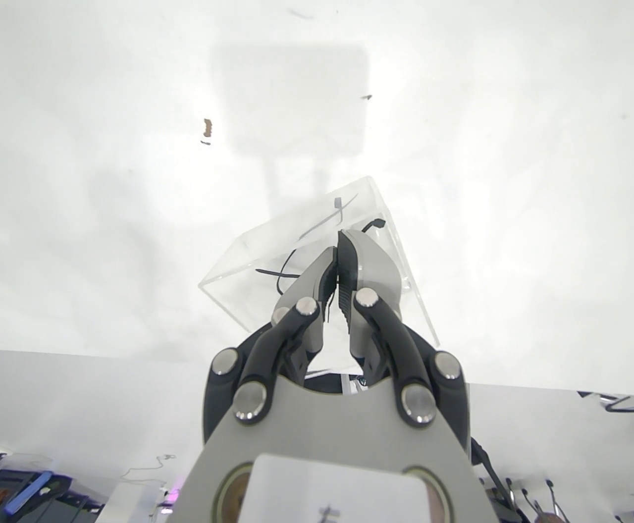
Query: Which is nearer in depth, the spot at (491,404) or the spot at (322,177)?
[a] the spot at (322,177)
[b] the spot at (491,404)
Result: a
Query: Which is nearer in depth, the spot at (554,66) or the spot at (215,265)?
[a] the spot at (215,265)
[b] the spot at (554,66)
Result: b
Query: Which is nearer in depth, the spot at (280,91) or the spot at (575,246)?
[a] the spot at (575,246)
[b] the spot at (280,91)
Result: b
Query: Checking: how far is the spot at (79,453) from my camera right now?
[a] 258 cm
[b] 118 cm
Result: a
